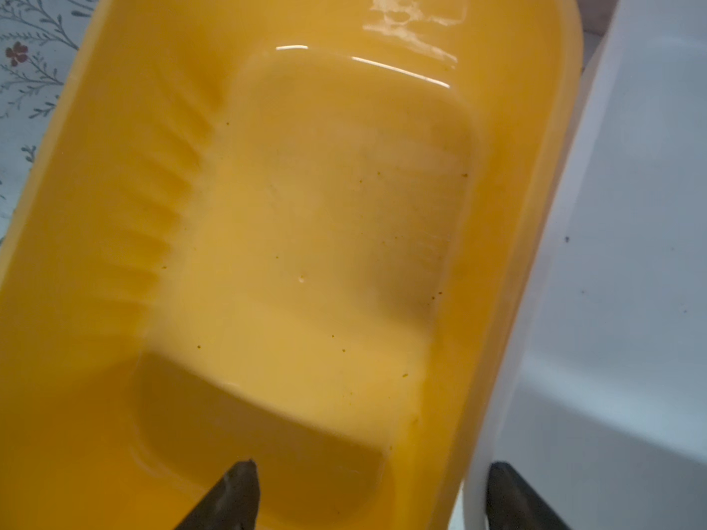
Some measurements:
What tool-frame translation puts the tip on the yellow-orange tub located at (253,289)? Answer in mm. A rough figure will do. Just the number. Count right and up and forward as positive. [-62, 12, 93]
